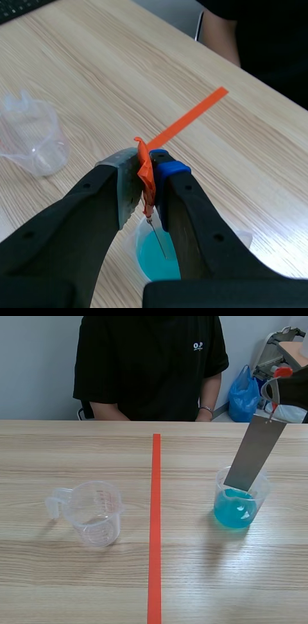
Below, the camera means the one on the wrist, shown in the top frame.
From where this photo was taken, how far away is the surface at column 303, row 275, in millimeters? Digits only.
308
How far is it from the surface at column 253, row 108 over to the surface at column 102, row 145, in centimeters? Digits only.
27.3
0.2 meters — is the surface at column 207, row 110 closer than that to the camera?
nope
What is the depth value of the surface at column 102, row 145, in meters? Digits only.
0.430
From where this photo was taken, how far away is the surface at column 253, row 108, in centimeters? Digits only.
44.0
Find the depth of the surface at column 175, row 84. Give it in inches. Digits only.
19.0
